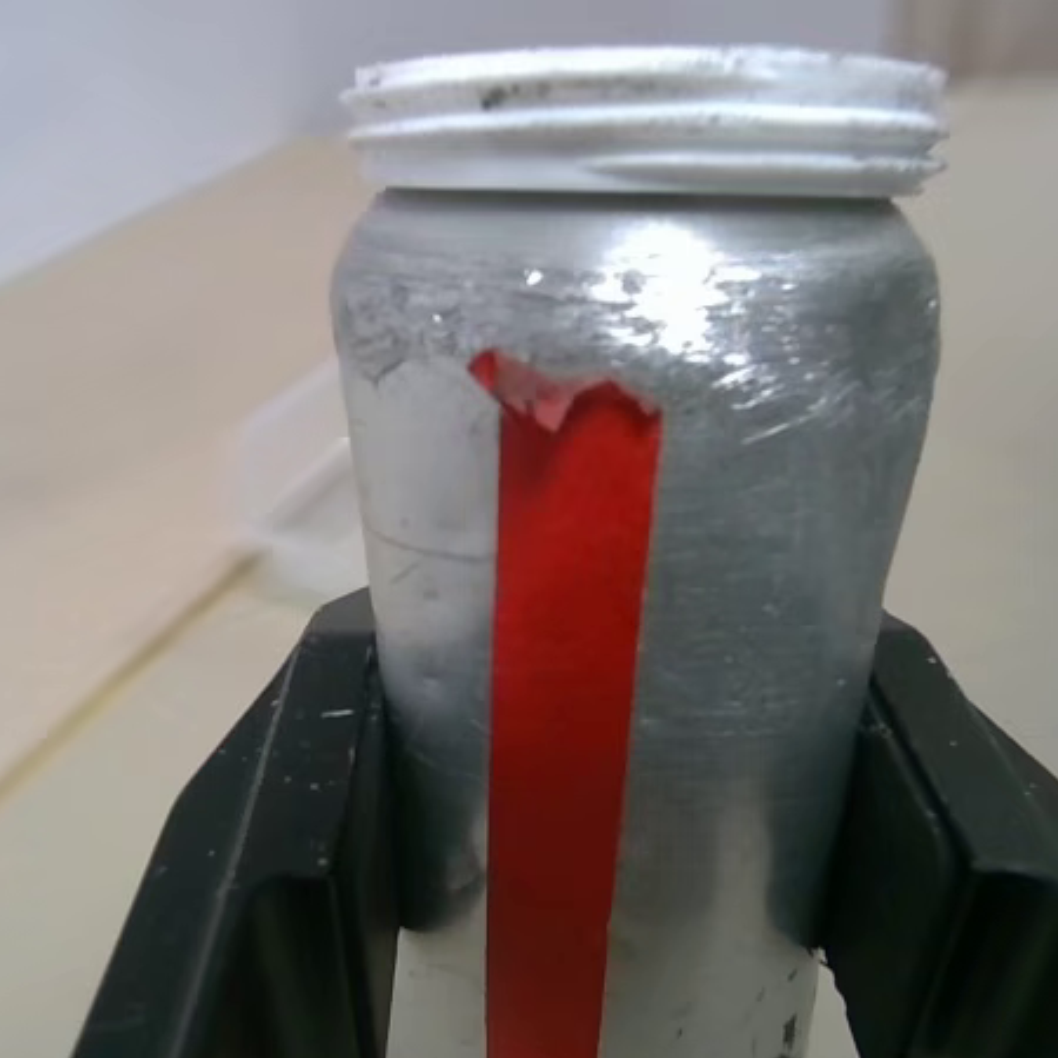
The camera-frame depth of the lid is 2 in.
